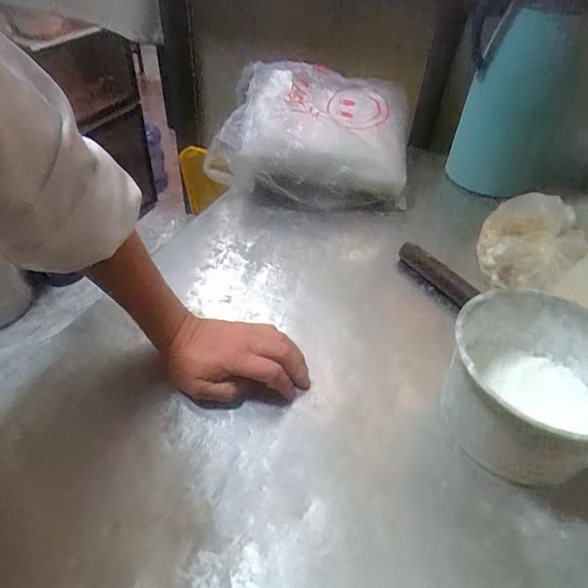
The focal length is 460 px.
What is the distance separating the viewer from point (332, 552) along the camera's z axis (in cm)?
35.2

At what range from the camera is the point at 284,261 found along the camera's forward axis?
1.971 feet

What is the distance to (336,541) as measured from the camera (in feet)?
1.176

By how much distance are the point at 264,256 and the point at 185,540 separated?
1.155 ft

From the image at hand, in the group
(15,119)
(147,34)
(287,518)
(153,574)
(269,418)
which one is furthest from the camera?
(147,34)

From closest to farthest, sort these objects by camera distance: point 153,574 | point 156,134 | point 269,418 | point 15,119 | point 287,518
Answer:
point 15,119 → point 153,574 → point 287,518 → point 269,418 → point 156,134

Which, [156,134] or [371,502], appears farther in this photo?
[156,134]

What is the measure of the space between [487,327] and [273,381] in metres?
0.229

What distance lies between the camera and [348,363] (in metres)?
0.495

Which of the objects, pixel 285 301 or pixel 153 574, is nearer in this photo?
pixel 153 574

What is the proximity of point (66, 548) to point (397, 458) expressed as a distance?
29.6 cm

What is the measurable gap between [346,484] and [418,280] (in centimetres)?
28.9

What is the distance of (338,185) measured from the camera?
0.675 meters

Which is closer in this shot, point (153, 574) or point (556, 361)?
point (153, 574)

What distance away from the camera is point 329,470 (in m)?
0.407

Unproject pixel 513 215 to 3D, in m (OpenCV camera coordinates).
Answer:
(0.306, -0.110, 0.636)

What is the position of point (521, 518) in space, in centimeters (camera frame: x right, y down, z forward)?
(18.6, 18.4, 37.6)

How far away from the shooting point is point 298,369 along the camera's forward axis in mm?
458

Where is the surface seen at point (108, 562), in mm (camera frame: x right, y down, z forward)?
(-139, 200, 341)

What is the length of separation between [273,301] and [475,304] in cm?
22.7

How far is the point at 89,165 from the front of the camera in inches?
14.82

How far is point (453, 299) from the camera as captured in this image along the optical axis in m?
0.556

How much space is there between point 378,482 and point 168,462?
0.603ft
